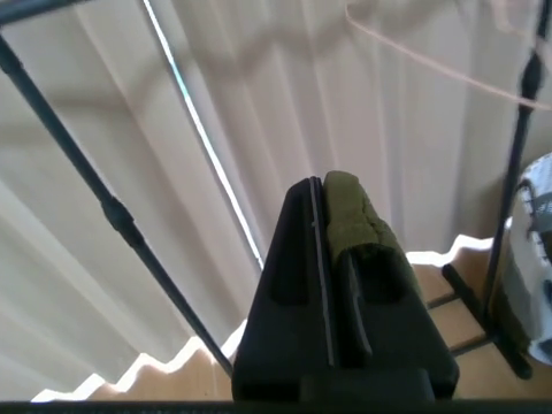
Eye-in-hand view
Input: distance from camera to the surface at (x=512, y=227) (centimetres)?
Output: Estimated at 86.5 centimeters.
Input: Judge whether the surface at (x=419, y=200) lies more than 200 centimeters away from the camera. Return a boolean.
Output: false
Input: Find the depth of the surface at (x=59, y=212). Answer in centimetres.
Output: 82.5 centimeters from the camera.
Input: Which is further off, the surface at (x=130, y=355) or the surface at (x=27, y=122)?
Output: I think the surface at (x=130, y=355).
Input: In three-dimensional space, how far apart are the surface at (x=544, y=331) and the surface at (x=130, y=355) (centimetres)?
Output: ~114.3 centimeters
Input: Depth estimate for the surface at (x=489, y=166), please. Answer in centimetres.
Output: 102.5 centimeters, roughly.
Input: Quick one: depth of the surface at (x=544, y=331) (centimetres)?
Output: Roughly 64.7 centimeters from the viewpoint.
